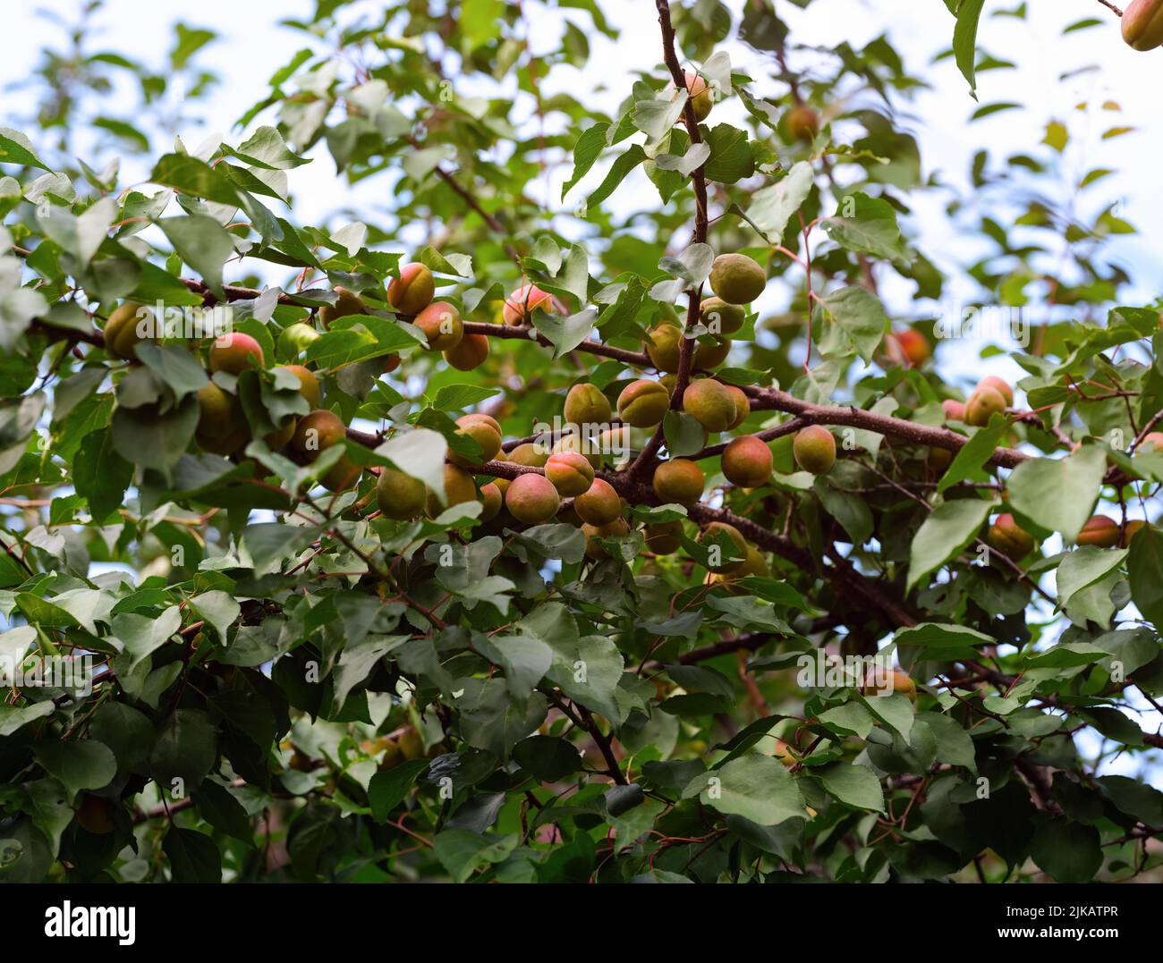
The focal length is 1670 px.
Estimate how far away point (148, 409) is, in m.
0.863
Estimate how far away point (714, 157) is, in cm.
102.0
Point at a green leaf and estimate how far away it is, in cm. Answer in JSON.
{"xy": [751, 789], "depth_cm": 96.8}
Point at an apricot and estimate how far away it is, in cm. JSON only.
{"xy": [220, 421], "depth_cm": 89.1}
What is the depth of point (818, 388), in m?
1.193
